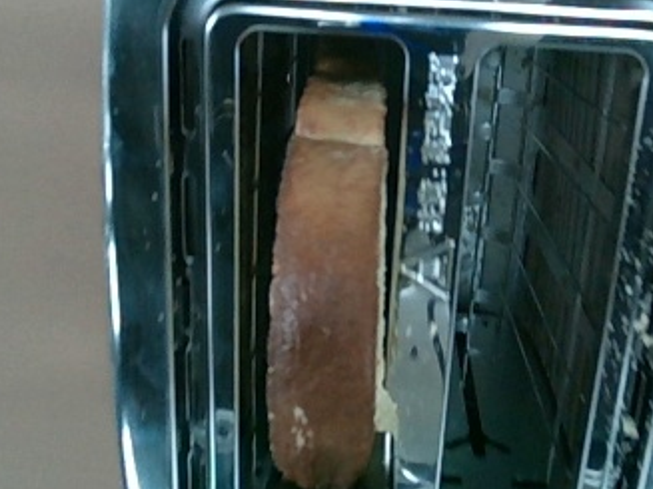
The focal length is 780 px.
Q: Which is nearer to the camera, would you say: the spot at pixel (210, 162) or the spot at pixel (282, 380)?
A: the spot at pixel (282, 380)
Q: the spot at pixel (448, 302) or the spot at pixel (266, 470) nearer to camera
A: the spot at pixel (266, 470)
Q: The spot at pixel (60, 422) or the spot at pixel (206, 312), which one's closer?
A: the spot at pixel (206, 312)
Q: Estimate, in the real 3D scene, the distance from the spot at pixel (238, 212) to the spot at pixel (448, 302).
A: 5.3 centimetres
Q: From where this photo was taken, how far away is the spot at pixel (238, 212)?
A: 17.7 centimetres
Q: How far off is the spot at pixel (206, 312) from the spot at pixel (266, 470)?
A: 4.9 centimetres
Q: Please determine how far apart the spot at pixel (60, 422) and the spot at pixel (210, 162) are.
A: 29.7 centimetres
